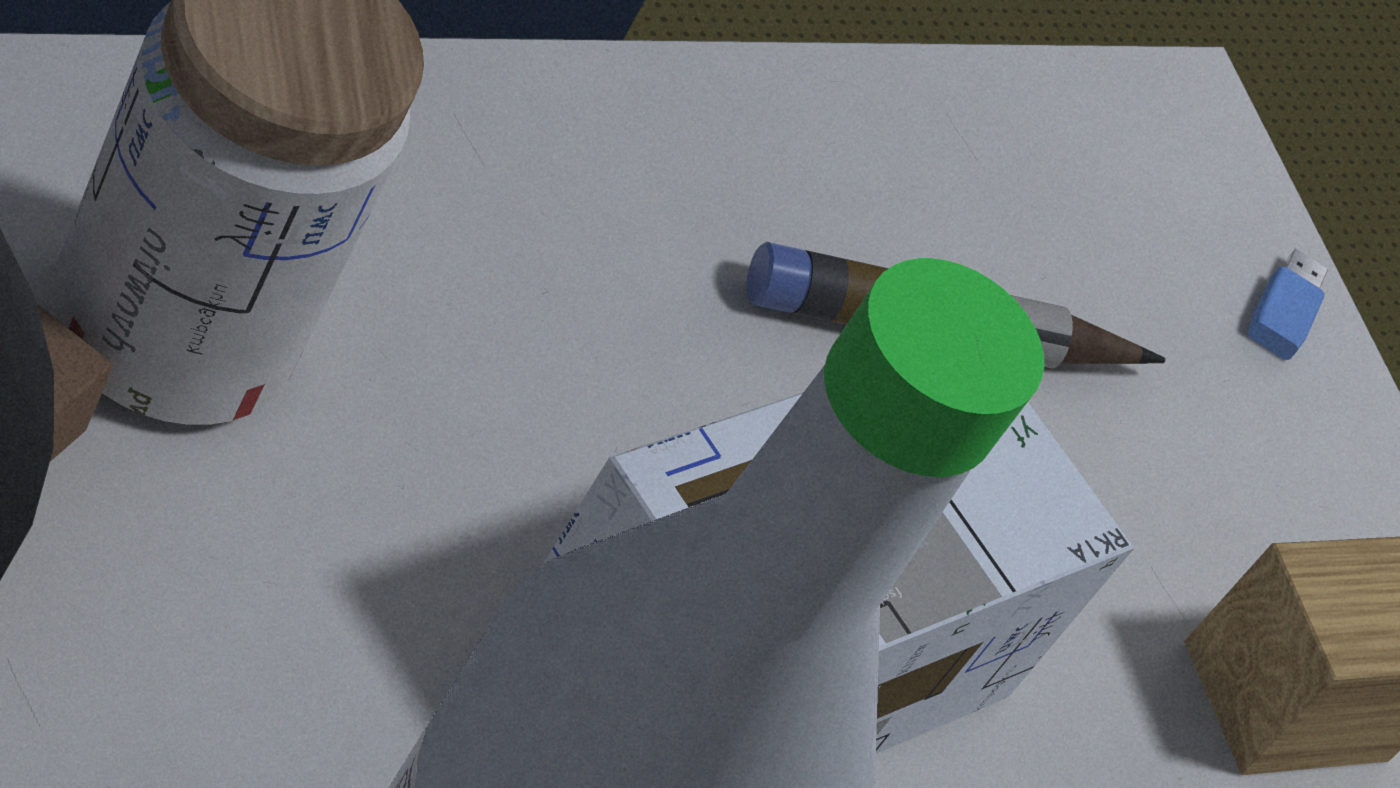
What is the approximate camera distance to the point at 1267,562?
2.939 ft

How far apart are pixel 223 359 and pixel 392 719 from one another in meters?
0.095

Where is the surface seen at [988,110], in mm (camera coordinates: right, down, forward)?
(87, -86, 1030)

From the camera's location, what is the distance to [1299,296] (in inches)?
40.21

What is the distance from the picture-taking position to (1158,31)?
2246mm

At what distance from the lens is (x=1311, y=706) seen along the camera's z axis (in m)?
0.883

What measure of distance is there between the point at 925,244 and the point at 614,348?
0.117 m

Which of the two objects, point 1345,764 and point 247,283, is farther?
point 1345,764

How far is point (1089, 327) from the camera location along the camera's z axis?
96.7cm

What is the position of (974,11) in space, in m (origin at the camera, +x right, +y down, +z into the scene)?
(0.176, -0.245, 2.186)

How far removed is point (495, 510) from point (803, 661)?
30.8cm

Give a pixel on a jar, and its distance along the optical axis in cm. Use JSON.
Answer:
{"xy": [233, 196], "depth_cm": 77.2}

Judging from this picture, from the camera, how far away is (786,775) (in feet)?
1.895

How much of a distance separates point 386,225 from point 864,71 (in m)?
0.180

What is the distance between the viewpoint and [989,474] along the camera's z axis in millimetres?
836

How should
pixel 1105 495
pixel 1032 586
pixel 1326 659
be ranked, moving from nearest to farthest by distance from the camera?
pixel 1032 586 < pixel 1326 659 < pixel 1105 495

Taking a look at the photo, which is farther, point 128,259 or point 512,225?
point 512,225

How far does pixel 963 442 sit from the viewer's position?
0.524 m
